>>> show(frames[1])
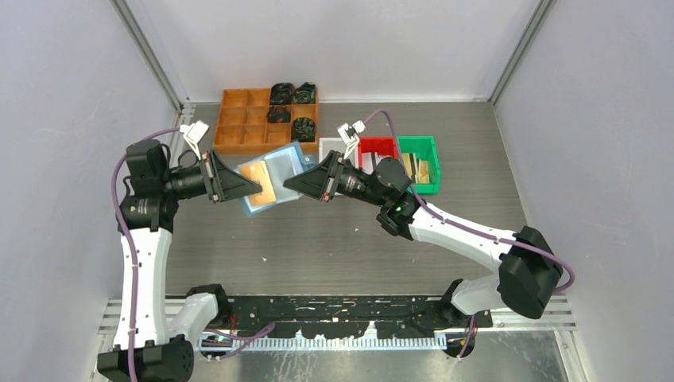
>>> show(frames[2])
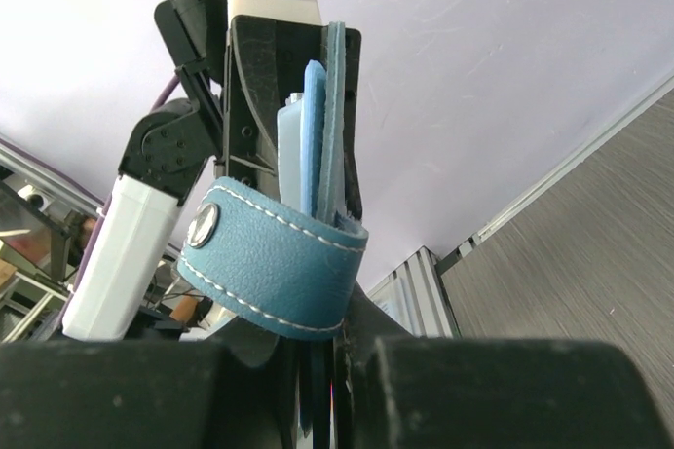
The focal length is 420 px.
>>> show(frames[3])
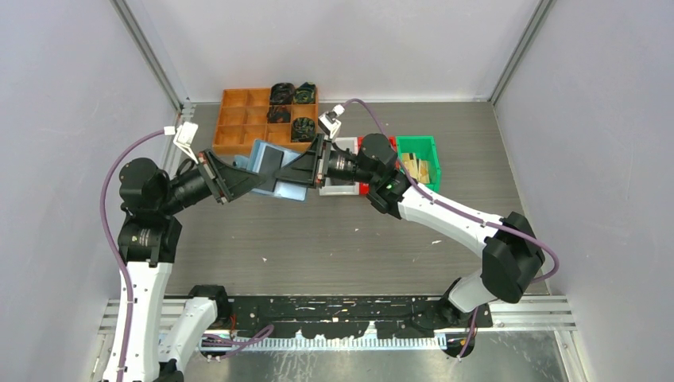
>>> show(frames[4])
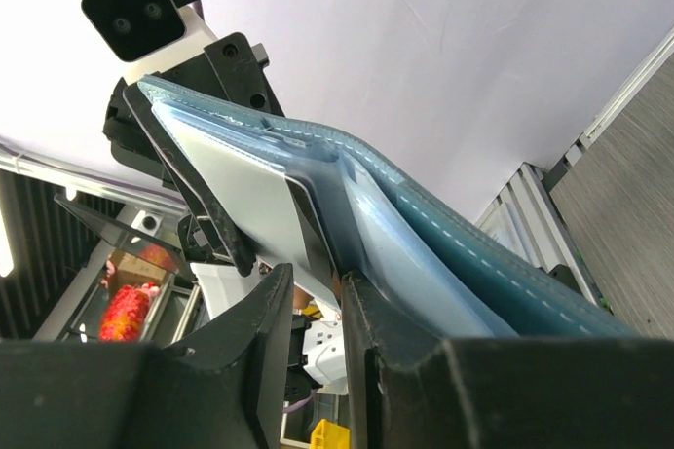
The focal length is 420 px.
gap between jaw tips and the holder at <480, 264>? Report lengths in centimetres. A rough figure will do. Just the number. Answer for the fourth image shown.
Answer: 6
